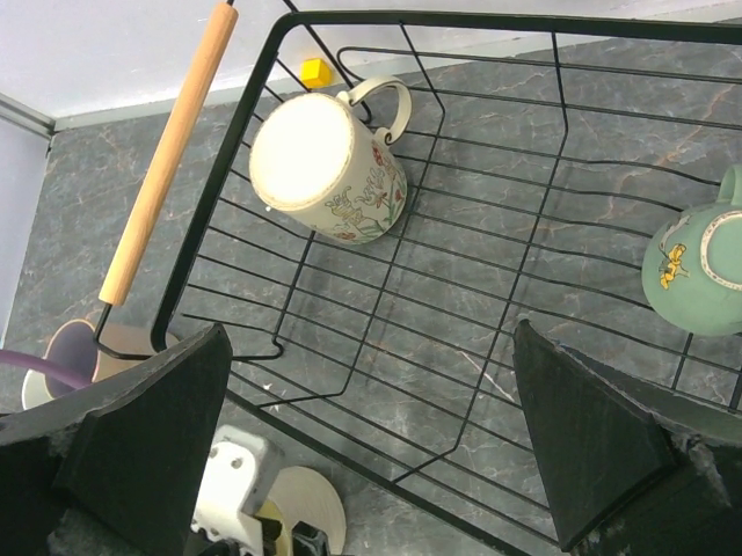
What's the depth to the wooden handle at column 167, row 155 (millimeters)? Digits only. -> 380
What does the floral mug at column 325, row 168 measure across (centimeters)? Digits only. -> 12.6
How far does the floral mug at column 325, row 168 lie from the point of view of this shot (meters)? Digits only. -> 0.389
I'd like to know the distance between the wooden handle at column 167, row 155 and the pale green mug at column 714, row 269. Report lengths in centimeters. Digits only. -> 38.3
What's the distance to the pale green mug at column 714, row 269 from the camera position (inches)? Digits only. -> 11.9
